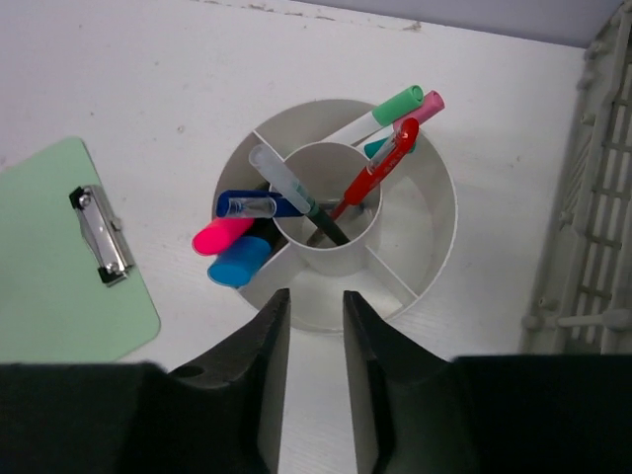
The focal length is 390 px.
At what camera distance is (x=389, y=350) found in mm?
87

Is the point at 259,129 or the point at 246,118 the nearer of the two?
the point at 259,129

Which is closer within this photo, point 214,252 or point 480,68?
point 214,252

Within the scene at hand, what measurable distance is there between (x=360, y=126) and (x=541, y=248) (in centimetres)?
17.8

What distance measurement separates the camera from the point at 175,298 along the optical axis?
32.6 cm

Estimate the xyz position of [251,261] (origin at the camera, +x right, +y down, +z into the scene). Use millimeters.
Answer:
(-39, 12, 217)

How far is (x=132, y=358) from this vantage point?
0.32 meters

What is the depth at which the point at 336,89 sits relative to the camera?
35.4 cm

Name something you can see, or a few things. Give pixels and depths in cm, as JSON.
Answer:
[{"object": "red pen", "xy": [380, 169], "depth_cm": 18.9}, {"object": "pen cup", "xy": [419, 253], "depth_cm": 30.9}, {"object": "paper trays", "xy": [582, 197], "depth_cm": 26.6}]

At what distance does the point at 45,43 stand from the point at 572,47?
1.701 ft

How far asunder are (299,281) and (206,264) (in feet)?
0.28

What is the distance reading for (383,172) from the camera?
189 millimetres

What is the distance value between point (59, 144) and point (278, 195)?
30.1 cm

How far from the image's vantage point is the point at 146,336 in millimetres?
320

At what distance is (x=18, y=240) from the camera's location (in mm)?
355

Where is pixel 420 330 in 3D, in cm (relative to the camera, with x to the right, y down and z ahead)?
(7.6, 6.9, 29.7)

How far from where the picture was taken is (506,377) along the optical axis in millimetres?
34

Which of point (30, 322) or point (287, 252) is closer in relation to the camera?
point (287, 252)
